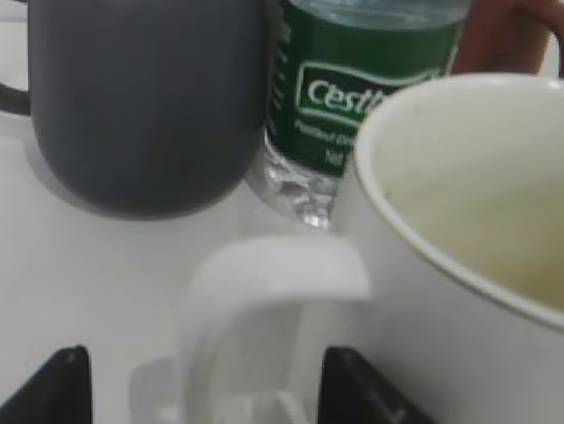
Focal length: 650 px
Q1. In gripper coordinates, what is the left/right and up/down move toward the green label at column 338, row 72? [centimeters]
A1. Right: 4.3 centimeters; up: 4.3 centimeters

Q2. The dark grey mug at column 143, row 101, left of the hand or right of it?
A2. Left

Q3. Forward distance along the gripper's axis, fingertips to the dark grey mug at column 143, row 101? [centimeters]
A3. 10.6 centimeters

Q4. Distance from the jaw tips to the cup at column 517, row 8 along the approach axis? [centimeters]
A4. 15.6 centimeters

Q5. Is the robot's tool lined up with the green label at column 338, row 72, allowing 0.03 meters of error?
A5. No

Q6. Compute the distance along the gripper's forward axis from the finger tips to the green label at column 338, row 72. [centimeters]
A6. 10.5 centimeters

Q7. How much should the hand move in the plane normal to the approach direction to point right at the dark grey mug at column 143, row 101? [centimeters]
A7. Left: 1.8 centimeters; up: 3.3 centimeters

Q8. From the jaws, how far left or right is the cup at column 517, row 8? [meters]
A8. Right: 0.118 meters

